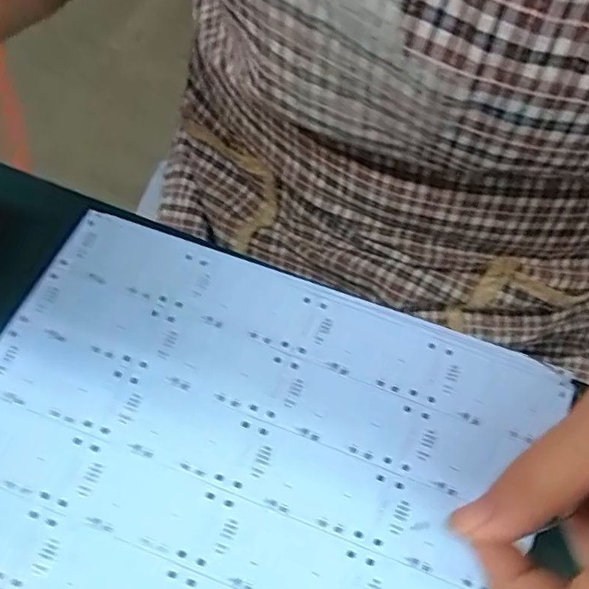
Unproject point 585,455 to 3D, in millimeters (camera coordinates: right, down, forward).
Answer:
(78, 43, 143)

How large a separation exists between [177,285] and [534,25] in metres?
0.173

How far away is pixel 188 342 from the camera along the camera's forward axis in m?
0.260

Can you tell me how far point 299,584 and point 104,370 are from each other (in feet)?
0.402

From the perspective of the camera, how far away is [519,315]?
0.335 meters

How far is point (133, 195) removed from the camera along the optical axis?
4.178 feet

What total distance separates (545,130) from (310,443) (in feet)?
0.474

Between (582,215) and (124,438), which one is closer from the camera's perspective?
(124,438)

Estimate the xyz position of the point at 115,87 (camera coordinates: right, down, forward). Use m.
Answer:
(-0.326, -0.370, 1.208)

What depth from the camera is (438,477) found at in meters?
0.221

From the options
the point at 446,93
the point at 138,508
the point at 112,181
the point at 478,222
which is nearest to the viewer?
the point at 446,93

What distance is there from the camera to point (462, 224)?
291 millimetres

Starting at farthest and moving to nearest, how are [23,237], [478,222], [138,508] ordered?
1. [23,237]
2. [478,222]
3. [138,508]

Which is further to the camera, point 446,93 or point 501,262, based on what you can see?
point 501,262

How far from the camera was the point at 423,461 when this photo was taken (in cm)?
22.5

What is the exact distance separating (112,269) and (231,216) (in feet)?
0.360

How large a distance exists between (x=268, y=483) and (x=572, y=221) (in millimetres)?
193

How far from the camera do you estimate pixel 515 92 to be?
0.630 ft

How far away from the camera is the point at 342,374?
0.812 ft

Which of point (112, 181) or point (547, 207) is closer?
point (547, 207)

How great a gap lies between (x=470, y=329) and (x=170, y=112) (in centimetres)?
109.9

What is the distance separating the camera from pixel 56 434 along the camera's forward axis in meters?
0.242

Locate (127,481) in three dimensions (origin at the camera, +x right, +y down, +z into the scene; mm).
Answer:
(-66, 76, 230)
